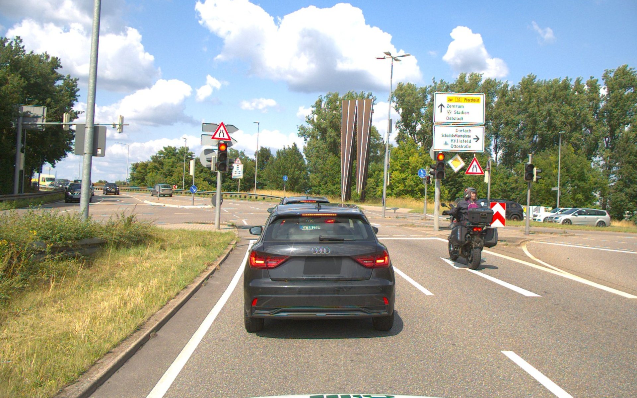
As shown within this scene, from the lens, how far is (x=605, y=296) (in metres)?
8.60

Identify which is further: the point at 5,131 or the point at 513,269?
the point at 5,131

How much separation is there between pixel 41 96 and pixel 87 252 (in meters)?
38.3

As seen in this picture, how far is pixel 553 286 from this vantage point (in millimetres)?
9517

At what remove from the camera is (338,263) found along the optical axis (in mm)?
5713

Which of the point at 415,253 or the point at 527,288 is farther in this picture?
the point at 415,253

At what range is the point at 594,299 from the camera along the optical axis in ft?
27.7

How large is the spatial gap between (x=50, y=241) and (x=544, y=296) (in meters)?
7.73

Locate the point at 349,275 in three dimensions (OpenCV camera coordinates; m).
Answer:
(0.27, 0.80, 5.66)

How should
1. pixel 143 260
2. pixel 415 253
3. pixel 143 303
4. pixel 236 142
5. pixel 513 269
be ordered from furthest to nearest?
pixel 236 142 > pixel 415 253 > pixel 513 269 > pixel 143 260 > pixel 143 303

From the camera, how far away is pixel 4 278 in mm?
6172

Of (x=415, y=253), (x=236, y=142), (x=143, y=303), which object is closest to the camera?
(x=143, y=303)

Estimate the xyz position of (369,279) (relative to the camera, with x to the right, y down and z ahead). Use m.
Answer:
(0.49, 0.85, 5.70)

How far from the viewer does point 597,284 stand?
9783 millimetres

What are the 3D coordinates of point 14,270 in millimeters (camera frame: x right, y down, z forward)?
(-3895, 899, 6742)

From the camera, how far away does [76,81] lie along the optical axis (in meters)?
54.2

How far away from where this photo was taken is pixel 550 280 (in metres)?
10.2

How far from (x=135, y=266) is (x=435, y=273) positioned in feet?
19.1

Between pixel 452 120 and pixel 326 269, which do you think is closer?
pixel 326 269

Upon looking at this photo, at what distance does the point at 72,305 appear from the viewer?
625cm

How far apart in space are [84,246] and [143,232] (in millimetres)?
4229

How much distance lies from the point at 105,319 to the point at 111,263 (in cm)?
404

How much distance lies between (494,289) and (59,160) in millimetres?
58902
